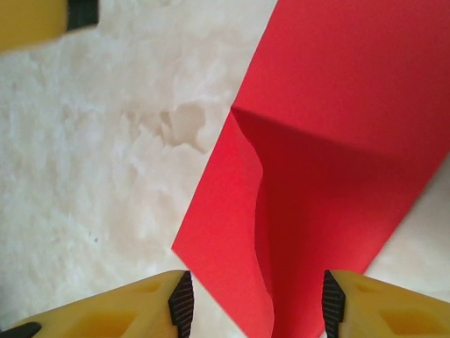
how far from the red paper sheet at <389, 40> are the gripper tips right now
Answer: 101 mm
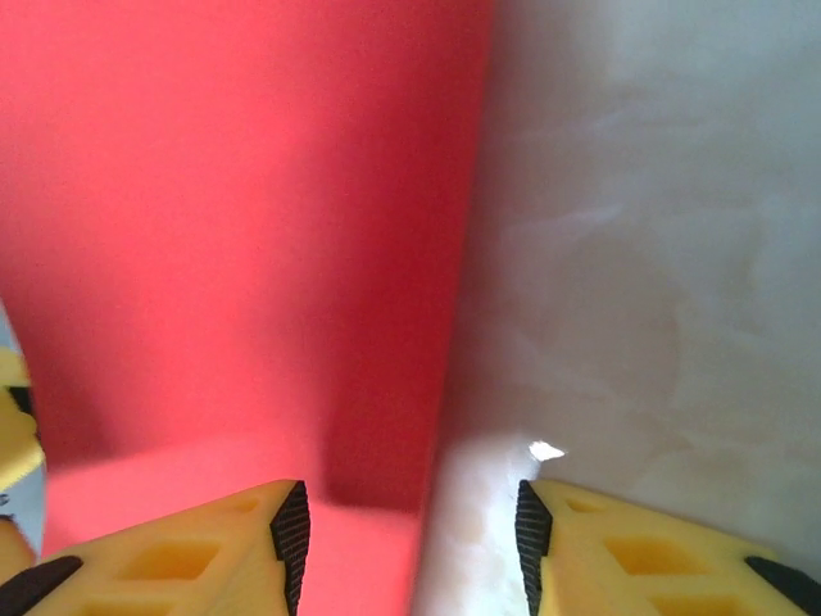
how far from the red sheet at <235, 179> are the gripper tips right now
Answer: 74 mm
